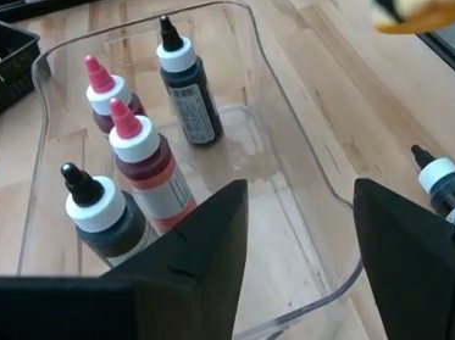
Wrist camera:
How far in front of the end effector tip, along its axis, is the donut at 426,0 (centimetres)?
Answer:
20.3
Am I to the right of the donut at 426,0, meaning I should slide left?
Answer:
no
